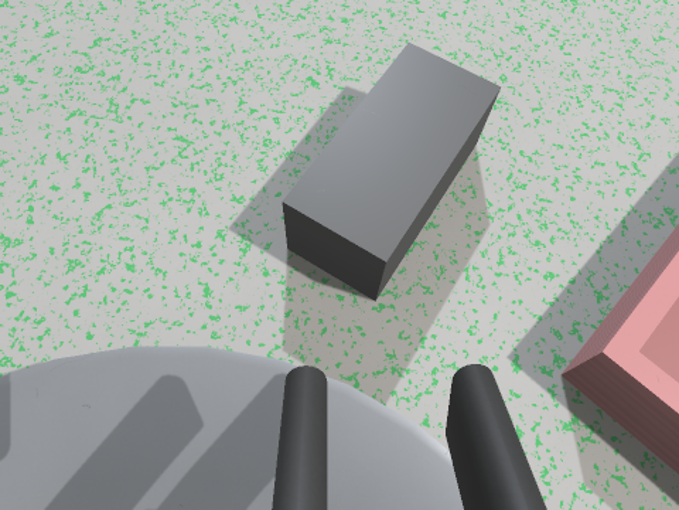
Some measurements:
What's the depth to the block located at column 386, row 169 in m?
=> 0.164
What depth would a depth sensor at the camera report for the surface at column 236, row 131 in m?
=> 0.207
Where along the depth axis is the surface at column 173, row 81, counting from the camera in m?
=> 0.216
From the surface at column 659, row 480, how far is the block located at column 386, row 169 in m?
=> 0.121
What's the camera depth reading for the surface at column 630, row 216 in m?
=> 0.197
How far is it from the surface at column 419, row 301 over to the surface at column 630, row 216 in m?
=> 0.086
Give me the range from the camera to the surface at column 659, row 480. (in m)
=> 0.159
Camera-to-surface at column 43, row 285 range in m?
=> 0.178
